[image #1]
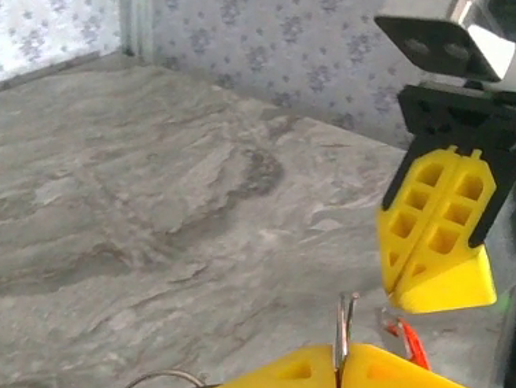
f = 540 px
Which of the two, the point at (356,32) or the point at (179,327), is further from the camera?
the point at (356,32)
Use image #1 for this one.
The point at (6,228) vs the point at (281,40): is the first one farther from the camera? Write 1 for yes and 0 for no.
0
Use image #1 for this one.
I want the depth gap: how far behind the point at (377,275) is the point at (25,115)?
0.209 m
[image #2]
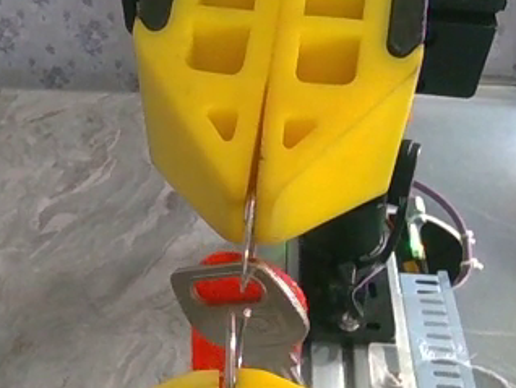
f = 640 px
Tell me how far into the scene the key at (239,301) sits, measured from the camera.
0.111 m
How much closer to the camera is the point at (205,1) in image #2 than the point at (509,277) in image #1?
0.089 m
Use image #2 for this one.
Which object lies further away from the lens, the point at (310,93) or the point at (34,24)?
the point at (34,24)
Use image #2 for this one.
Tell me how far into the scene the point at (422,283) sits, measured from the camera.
0.523 m
